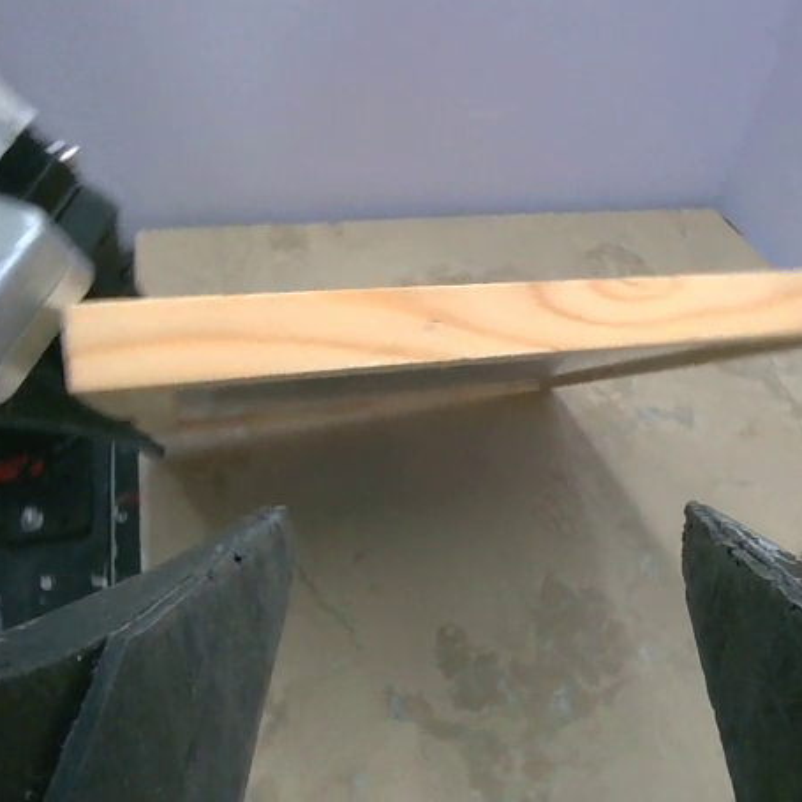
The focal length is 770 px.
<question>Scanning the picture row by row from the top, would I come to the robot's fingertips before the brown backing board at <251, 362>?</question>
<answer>no</answer>
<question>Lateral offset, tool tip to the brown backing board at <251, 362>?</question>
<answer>left: 57 millimeters</answer>
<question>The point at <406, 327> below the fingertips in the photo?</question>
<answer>no</answer>
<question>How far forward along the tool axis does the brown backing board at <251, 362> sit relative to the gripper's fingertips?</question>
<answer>47 millimeters</answer>
